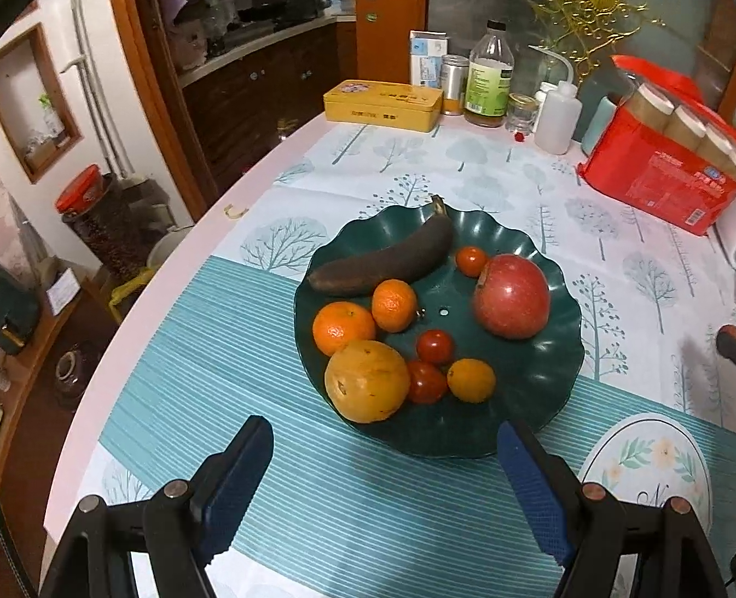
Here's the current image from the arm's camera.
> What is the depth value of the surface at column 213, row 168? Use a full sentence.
The distance between the lens and the surface at column 213, row 168 is 46.1in.
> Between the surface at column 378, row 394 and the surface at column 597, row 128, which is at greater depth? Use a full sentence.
Comparing how far the surface at column 378, row 394 and the surface at column 597, row 128 are from the camera, the farther is the surface at column 597, row 128.
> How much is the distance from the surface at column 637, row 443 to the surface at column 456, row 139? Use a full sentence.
The actual distance between the surface at column 637, row 443 and the surface at column 456, row 139 is close to 18.4in.
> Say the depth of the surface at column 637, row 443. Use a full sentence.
The range from the camera to the surface at column 637, row 443 is 8.0in.
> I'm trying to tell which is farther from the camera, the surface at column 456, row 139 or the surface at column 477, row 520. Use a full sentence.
Of the surface at column 456, row 139 and the surface at column 477, row 520, the camera is farther from the surface at column 456, row 139.
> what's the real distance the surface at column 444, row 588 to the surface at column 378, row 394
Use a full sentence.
Measured in 3D, the distance from the surface at column 444, row 588 to the surface at column 378, row 394 is 5.8in.
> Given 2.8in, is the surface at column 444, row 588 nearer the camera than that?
No
